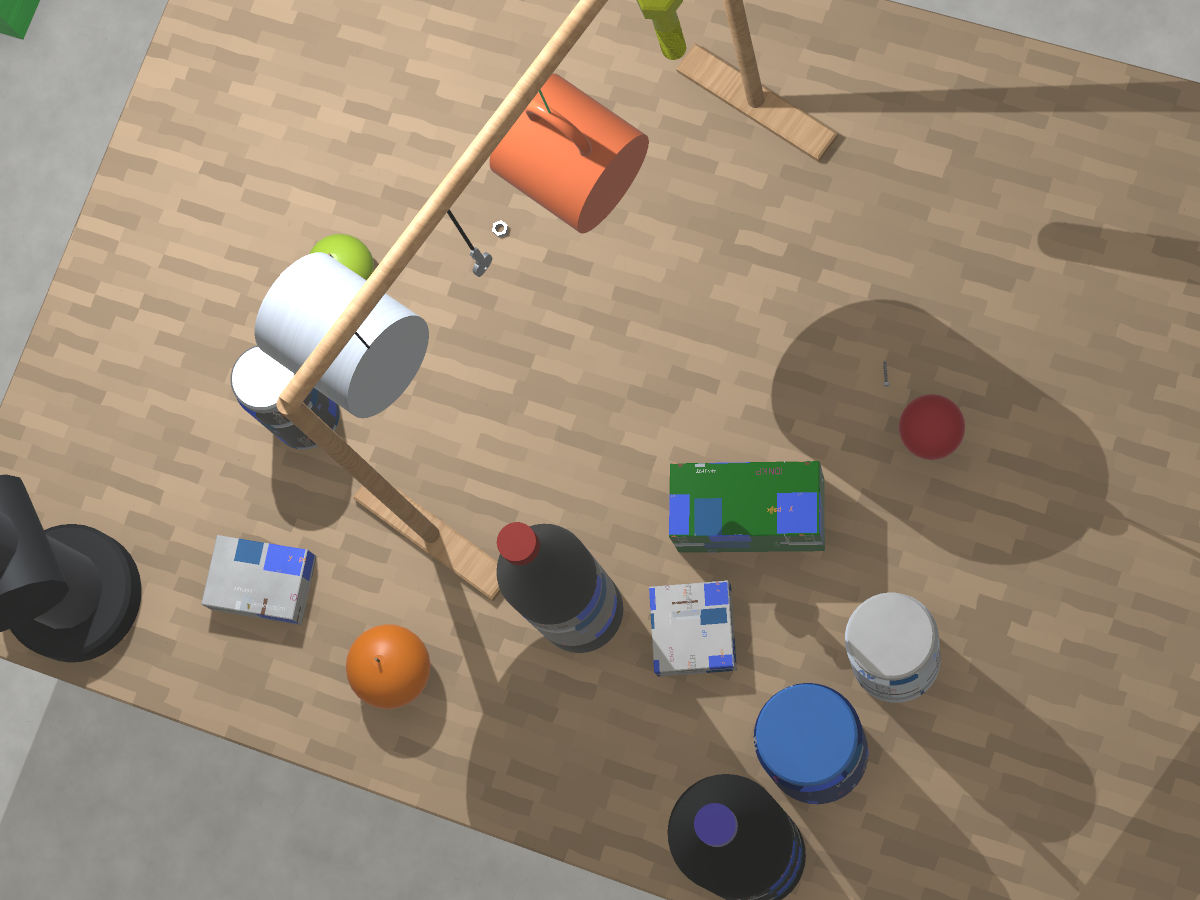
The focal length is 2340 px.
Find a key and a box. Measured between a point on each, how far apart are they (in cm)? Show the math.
Key: at (481, 261), depth ≈ 178.3 cm
Box: at (747, 507), depth ≈ 197.6 cm
Offset in the image plane ≈ 28.8 cm
Depth offset = 197.6 - 178.3 = 19.3 cm
Straight-line distance = √(offset in the image plane² + depth offset²) = √(28.8² + 19.3²) = 34.7 cm
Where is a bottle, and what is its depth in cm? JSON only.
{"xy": [736, 840], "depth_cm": 169.9}
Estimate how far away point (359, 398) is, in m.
1.733
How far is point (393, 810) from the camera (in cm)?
277.2
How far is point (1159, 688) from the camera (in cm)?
195.8
